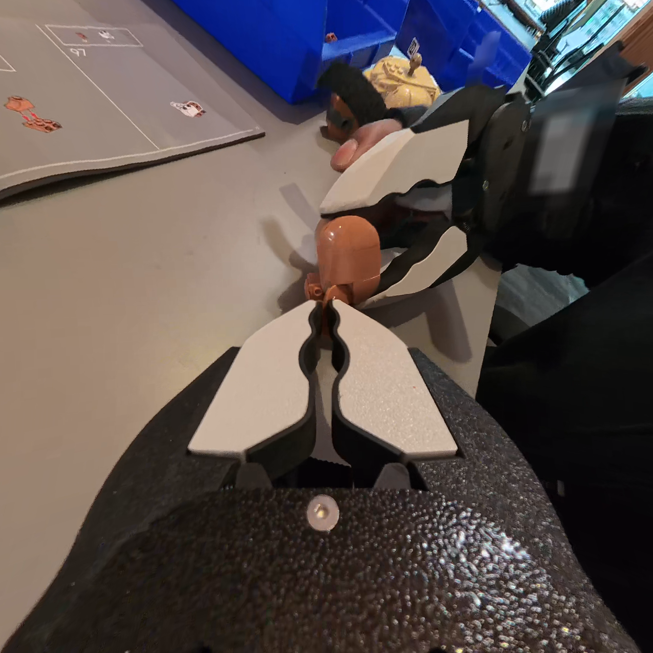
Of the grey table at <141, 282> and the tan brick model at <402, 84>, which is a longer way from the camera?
the tan brick model
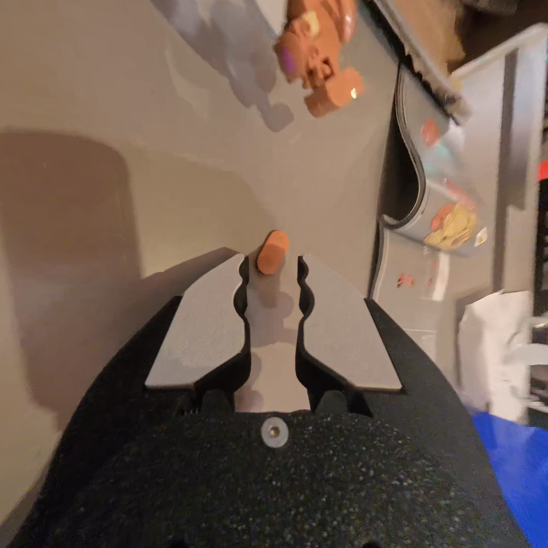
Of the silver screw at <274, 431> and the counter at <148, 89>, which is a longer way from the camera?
the counter
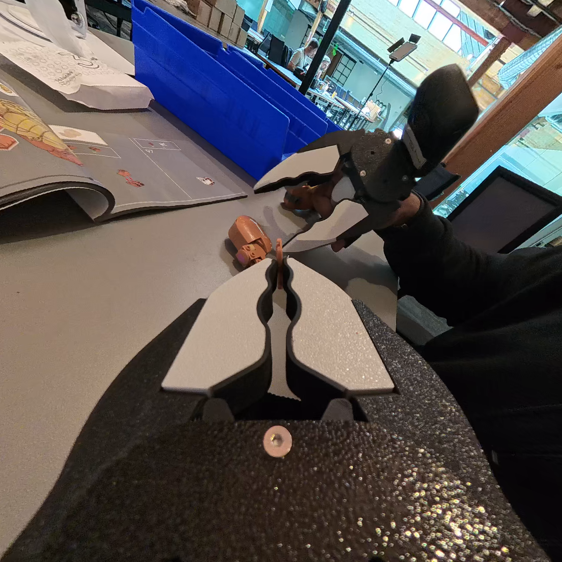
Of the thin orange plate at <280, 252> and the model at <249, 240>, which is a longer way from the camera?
the model
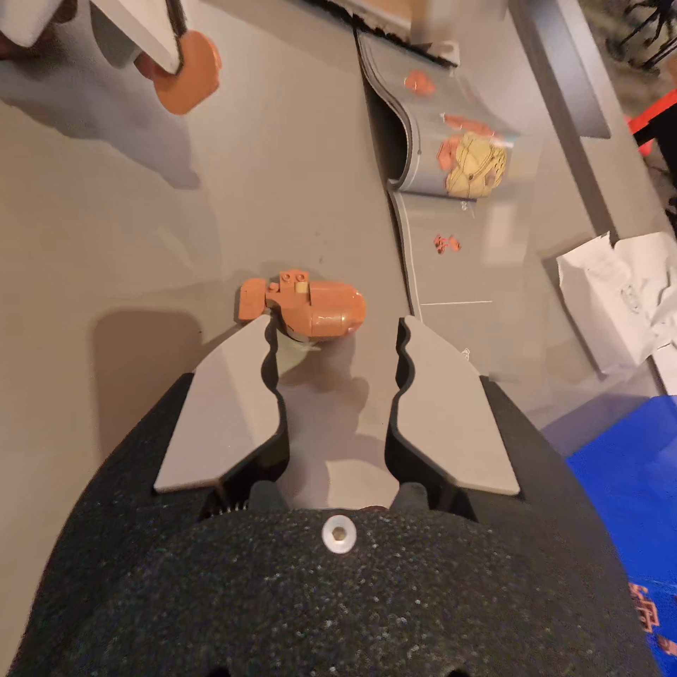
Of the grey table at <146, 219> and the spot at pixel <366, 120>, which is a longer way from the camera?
the spot at pixel <366, 120>
